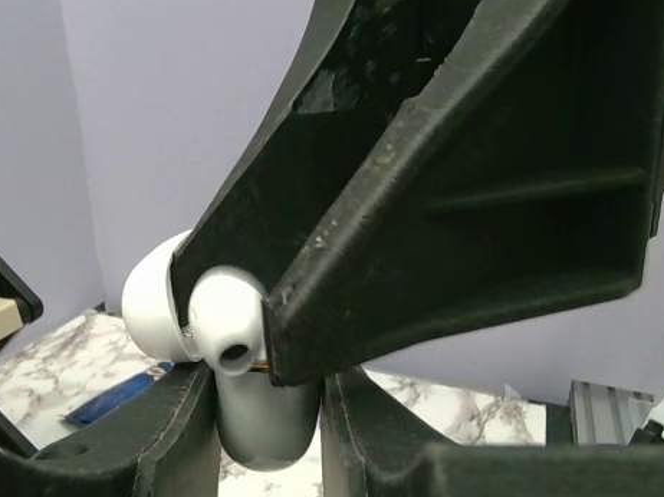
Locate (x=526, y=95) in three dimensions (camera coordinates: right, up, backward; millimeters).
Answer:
(35, 28, -106)

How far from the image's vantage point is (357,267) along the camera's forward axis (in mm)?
90

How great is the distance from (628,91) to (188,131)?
2.442 feet

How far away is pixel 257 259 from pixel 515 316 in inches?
2.07

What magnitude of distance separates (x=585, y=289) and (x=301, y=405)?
6.1 centimetres

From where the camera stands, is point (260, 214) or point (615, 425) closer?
point (260, 214)

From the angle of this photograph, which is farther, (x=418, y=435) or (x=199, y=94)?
(x=199, y=94)

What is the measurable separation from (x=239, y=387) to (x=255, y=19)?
27.16 inches

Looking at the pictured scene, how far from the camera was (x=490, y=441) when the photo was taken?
629 millimetres

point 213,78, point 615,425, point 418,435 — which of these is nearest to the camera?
point 418,435

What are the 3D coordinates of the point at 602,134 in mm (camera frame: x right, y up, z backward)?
(53, 22, -115)

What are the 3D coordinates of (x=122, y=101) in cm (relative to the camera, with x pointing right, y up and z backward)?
(-30.6, 21.5, -81.4)

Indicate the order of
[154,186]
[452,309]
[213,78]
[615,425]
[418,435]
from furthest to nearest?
[154,186]
[213,78]
[615,425]
[452,309]
[418,435]

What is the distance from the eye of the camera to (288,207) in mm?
122

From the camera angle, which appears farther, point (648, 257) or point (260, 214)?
point (648, 257)

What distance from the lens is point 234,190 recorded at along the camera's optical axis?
11.4 cm

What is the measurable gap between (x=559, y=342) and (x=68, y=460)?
2.425ft

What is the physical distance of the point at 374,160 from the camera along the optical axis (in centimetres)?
9.6

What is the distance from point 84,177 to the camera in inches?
34.53

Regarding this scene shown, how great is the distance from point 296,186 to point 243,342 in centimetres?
4.0

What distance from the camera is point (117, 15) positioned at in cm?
77.3

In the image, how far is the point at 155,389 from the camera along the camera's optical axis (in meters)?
0.101

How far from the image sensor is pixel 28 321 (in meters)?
0.422
